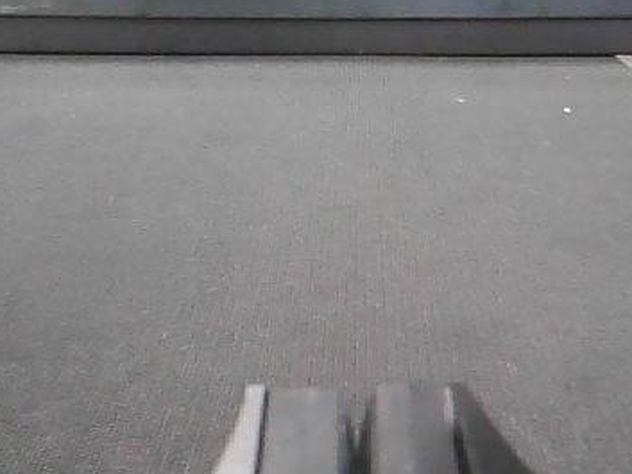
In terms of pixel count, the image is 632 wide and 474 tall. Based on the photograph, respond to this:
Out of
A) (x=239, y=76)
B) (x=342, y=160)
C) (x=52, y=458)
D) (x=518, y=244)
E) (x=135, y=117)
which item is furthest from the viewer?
(x=239, y=76)

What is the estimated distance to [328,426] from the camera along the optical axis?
0.099 metres

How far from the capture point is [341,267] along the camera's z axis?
48.7 centimetres

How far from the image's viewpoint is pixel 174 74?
0.895m

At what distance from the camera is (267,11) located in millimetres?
947

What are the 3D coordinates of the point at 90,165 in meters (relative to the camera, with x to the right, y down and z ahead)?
(-0.164, -0.052, 0.651)

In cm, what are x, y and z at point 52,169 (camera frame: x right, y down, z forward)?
(-18.9, -4.9, 64.4)

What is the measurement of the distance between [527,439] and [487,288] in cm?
12.2

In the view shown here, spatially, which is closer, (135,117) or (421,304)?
(421,304)

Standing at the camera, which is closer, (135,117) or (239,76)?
(135,117)

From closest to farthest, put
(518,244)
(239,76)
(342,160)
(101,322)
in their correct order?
(101,322) → (518,244) → (342,160) → (239,76)

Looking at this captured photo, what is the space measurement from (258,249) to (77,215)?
0.425 feet

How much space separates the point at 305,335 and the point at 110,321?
9.7 centimetres

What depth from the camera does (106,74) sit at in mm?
902

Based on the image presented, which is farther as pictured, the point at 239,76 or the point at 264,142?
the point at 239,76

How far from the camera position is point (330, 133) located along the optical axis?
0.707 metres

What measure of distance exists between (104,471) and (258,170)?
32.9cm

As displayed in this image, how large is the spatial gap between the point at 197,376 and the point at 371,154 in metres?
0.309

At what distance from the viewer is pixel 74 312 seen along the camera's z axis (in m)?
0.449

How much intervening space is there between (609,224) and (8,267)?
0.352 m

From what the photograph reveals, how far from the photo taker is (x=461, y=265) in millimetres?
487

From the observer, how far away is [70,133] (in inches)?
28.48

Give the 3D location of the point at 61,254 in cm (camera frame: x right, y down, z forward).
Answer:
(-14.4, 1.0, 51.1)
